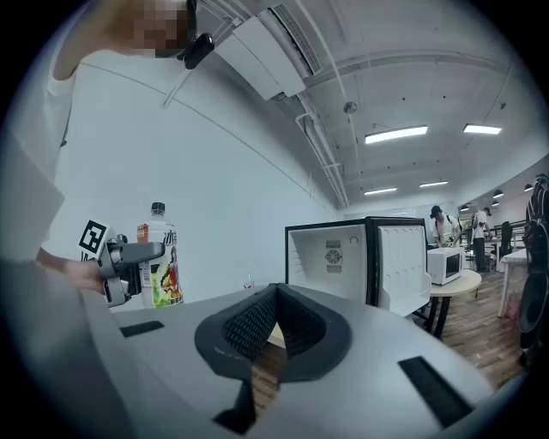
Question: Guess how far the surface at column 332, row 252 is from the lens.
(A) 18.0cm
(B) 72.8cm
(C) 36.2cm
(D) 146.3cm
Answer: (B) 72.8cm

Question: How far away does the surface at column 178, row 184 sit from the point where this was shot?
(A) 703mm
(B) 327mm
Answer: (A) 703mm

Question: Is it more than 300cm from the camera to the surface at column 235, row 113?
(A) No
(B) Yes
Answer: (A) No

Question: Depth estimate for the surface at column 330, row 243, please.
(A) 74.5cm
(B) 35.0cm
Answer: (A) 74.5cm

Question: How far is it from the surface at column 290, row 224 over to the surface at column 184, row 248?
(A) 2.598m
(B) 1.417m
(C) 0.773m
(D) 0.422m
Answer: (B) 1.417m

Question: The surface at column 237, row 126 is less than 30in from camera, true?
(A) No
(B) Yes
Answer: (A) No

